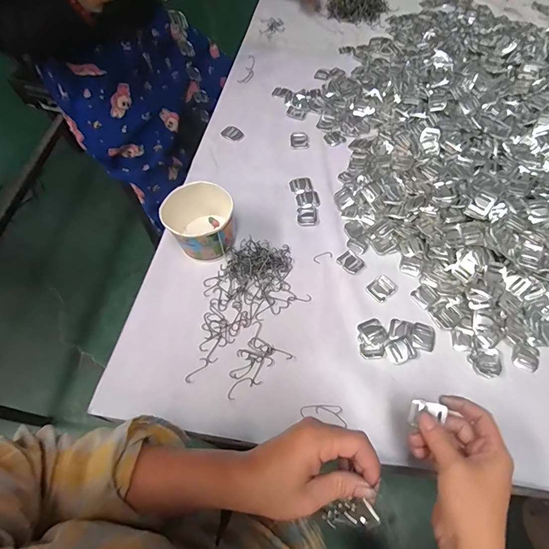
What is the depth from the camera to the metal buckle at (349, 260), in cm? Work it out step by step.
Edges: (342, 254), (359, 270)
Physical size across the line of sight ≈ 3.5 cm
Size in pixels = sqrt((359 - 342)^2 + (270 - 254)^2) = 23 px
Focal length ≈ 370 px
Distance = focal length * physical size / size in pixels = 370 * 3.5 / 23 = 56.3 cm
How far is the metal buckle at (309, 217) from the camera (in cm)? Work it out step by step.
Edges: (296, 216), (318, 216)
Physical size across the line of sight ≈ 3.4 cm
Size in pixels = 318 - 296 = 22 px
Distance = focal length * physical size / size in pixels = 370 * 3.4 / 22 = 57.2 cm
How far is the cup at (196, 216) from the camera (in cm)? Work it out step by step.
Edges: (197, 181), (197, 260)
Physical size across the line of sight ≈ 11.1 cm
Size in pixels = 260 - 181 = 79 px
Distance = focal length * physical size / size in pixels = 370 * 11.1 / 79 = 52.0 cm
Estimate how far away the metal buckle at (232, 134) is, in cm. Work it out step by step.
Edges: (222, 130), (243, 138)
Physical size across the line of sight ≈ 4.0 cm
Size in pixels = sqrt((243 - 222)^2 + (138 - 130)^2) = 22 px
Distance = focal length * physical size / size in pixels = 370 * 4.0 / 22 = 67.3 cm
